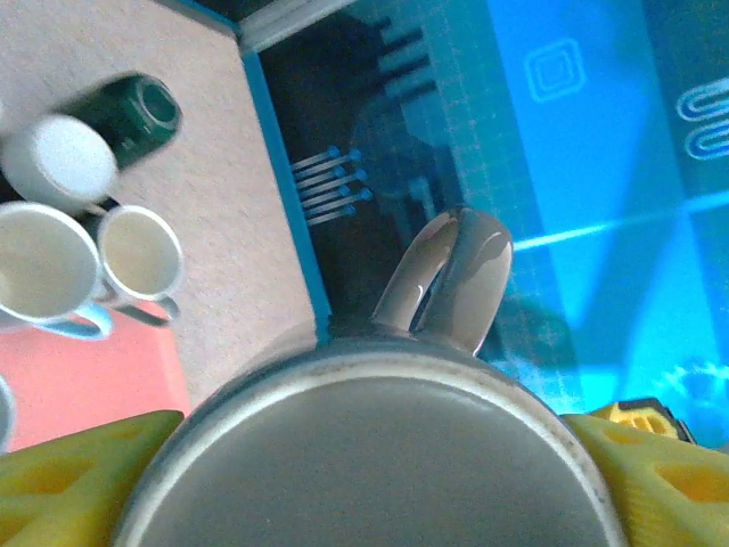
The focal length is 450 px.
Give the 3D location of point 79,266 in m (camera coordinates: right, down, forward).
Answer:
(-0.216, -0.005, 0.333)

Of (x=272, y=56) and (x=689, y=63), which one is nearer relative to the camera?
(x=689, y=63)

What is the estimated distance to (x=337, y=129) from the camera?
0.803 metres

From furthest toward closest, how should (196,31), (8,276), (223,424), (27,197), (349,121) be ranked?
(349,121), (196,31), (27,197), (8,276), (223,424)

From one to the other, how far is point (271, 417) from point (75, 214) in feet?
1.228

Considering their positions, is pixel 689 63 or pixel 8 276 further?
pixel 689 63

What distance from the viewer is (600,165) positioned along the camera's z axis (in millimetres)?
651

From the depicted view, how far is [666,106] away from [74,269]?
73.2 cm

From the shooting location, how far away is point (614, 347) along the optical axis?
0.688 m

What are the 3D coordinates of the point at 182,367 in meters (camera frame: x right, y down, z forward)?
(-0.212, 0.111, 0.516)

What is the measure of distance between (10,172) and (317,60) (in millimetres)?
591

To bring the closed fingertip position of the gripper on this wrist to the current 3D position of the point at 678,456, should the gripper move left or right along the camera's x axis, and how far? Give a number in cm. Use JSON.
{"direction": "right", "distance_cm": 4.9}

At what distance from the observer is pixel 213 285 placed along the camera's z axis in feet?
1.941

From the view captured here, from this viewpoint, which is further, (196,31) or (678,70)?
(196,31)

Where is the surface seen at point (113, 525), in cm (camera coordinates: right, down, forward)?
(-3.9, 3.9, 6.7)

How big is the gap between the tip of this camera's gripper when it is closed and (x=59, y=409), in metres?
0.405

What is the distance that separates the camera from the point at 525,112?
67.8 cm

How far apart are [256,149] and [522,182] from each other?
1.447 ft

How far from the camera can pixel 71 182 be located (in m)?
0.337

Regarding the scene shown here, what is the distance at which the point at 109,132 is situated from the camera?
1.341 feet

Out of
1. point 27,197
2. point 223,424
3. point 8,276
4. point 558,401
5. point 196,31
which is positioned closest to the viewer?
point 223,424

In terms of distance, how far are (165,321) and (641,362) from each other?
67.4 centimetres

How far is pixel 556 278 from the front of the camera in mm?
703

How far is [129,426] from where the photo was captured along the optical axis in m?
0.081

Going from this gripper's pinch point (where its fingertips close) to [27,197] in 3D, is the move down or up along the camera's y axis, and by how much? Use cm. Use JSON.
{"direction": "up", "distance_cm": 9.0}

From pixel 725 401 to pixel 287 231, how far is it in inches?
28.58

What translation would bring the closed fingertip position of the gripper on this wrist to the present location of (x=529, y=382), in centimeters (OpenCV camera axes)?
(27.8, 15.1, 65.6)
